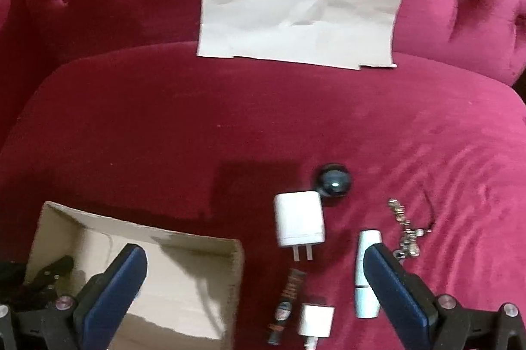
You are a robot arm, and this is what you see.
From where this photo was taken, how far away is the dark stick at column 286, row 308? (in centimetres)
22 cm
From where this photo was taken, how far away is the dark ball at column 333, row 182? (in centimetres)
25 cm
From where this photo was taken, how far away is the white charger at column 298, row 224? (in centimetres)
25 cm
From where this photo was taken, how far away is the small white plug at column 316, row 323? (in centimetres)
20 cm
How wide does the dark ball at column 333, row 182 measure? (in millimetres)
37 mm
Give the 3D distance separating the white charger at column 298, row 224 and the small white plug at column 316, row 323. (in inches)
4 in
